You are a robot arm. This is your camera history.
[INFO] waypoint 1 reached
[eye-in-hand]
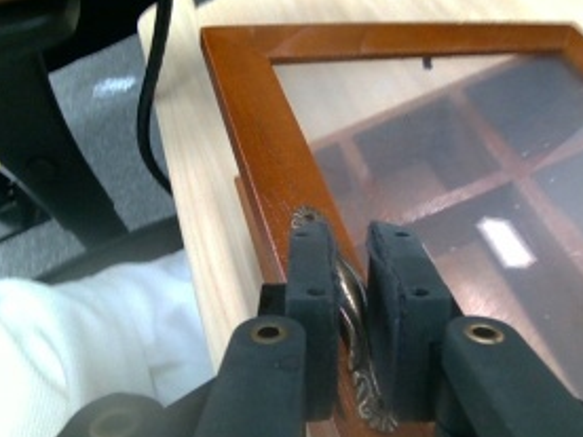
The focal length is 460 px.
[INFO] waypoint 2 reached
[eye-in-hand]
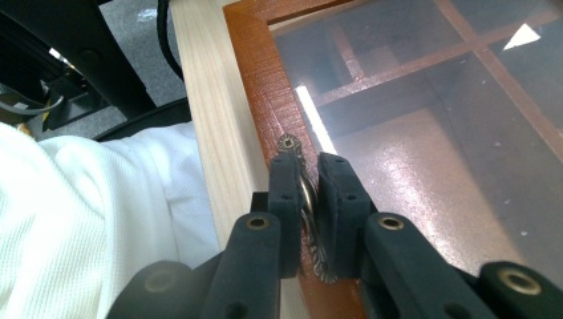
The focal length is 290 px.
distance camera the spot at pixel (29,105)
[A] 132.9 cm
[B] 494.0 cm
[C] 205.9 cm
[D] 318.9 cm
A
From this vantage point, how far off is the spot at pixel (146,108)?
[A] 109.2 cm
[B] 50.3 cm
B
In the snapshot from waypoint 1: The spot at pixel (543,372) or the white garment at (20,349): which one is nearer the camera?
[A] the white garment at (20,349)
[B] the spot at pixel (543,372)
B
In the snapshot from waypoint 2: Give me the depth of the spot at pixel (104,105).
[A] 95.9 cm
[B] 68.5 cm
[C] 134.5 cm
C
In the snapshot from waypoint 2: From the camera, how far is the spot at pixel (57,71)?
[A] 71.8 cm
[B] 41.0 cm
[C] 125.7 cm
C
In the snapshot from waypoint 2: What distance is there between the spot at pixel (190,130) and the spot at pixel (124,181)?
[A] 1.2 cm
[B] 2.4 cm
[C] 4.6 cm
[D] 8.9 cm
D
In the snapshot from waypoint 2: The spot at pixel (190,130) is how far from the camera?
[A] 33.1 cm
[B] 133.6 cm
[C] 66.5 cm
A
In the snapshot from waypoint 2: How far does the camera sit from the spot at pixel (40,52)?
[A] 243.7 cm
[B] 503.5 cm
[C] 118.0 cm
C
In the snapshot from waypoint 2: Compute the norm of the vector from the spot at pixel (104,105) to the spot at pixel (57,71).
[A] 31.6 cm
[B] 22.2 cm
B
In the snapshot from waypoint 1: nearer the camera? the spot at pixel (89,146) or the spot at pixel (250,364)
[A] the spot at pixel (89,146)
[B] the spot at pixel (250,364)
B
